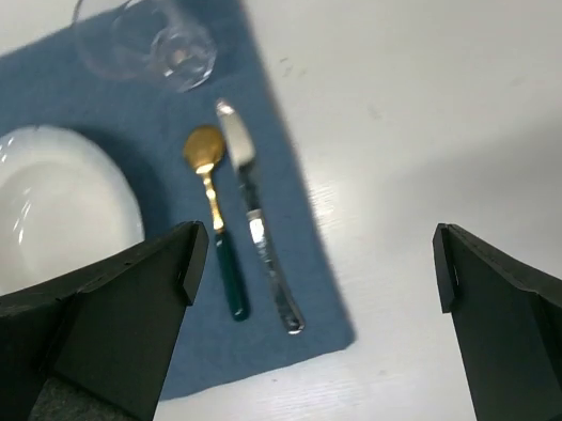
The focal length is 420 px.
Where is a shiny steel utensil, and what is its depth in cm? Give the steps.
Pixel: (240, 145)
Endpoints: (227, 103), (293, 334)
Apparent size = sqrt((293 - 227)**2 + (334 - 103)**2) = 240 px
Actual size ~ 21.8 cm
Depth = focal length * actual size / apparent size = 420 * 21.8 / 240 = 38.1 cm
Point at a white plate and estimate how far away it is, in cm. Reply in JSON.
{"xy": [60, 204], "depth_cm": 41.2}
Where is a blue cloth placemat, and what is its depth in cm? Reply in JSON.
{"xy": [140, 123], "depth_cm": 40.2}
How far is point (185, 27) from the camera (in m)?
0.395
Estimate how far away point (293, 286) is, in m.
0.374
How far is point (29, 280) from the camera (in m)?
0.415
